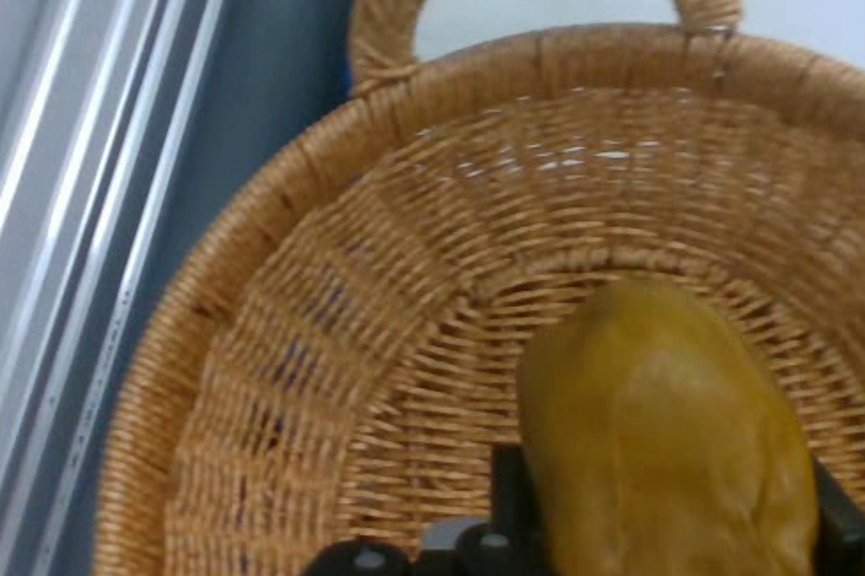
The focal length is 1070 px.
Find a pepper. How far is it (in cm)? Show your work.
Position in the image: (669, 468)
Edges: (536, 495), (813, 460)
Size in pixels = sqrt((813 - 536)^2 + (495 - 460)^2) = 279 px
Real size ≈ 4.0 cm
Depth = focal length * real size / size in pixels = 1070 * 4.0 / 279 = 15.3 cm
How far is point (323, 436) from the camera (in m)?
0.35
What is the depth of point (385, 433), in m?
0.35
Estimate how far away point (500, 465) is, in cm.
16.3
